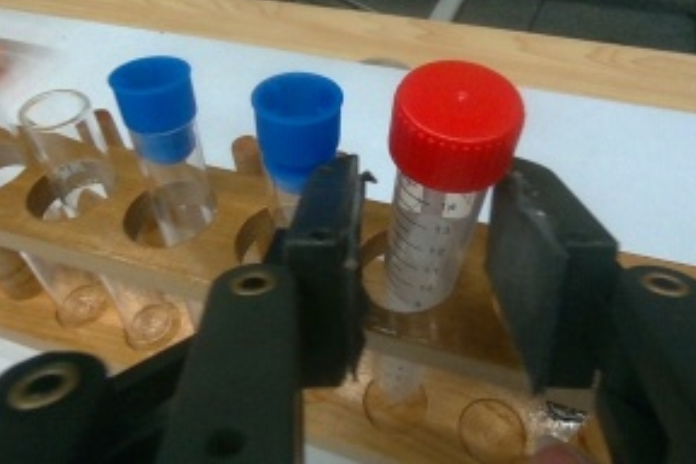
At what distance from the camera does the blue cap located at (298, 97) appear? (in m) 0.094
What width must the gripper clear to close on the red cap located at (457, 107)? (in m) 0.018
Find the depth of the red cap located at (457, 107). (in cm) 7.2
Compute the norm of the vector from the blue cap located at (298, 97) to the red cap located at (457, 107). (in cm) 3.4
